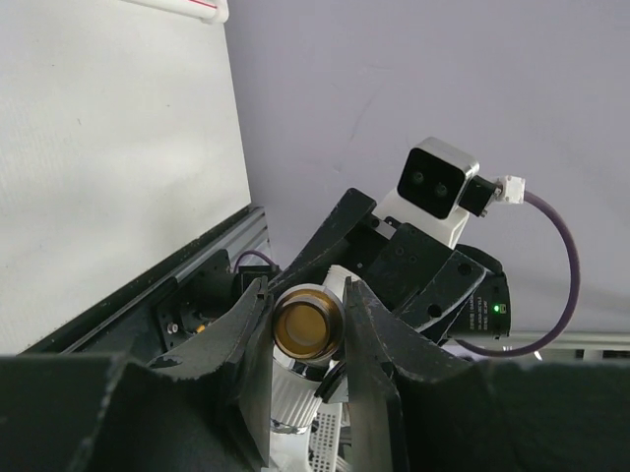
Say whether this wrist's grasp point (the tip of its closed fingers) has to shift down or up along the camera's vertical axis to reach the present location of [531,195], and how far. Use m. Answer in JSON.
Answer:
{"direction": "up", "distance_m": 0.051}

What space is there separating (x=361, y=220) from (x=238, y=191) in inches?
18.24

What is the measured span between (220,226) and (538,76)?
0.56 metres

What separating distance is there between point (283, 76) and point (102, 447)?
73.8 centimetres

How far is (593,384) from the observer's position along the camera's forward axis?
0.108ft

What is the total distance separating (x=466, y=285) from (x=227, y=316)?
0.17 metres

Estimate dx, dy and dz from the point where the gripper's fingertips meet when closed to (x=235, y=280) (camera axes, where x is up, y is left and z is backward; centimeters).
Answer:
(-3.2, 10.4, -34.7)

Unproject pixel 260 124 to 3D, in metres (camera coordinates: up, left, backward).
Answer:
(0.224, 0.110, -0.732)

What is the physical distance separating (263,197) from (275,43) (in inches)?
11.11

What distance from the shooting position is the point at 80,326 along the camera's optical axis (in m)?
0.34

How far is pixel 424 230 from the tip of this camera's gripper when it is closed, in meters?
0.14

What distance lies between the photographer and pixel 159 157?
463 mm

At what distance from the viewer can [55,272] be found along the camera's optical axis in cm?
32.0

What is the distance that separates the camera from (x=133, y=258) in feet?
1.35

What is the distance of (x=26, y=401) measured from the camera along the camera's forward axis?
1.26 inches

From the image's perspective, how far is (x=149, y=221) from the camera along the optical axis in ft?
1.44

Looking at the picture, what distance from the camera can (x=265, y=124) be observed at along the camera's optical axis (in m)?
0.73

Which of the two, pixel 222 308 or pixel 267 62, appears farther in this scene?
pixel 267 62

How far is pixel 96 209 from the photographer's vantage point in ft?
1.20

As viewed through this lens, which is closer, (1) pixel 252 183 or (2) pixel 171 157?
(2) pixel 171 157

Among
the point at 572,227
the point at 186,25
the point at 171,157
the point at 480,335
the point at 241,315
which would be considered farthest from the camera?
the point at 572,227

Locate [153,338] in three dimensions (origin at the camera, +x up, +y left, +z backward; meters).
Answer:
(-0.110, 0.188, -0.436)

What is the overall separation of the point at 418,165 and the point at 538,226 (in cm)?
54.0

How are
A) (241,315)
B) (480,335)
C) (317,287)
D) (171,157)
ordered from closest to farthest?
(241,315) → (317,287) → (480,335) → (171,157)

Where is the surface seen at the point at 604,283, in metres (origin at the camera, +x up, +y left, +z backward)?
(-0.076, -0.523, -0.696)

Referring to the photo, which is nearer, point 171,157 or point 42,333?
point 42,333

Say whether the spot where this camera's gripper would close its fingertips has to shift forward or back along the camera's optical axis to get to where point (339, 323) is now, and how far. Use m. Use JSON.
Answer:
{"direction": "back", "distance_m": 0.051}
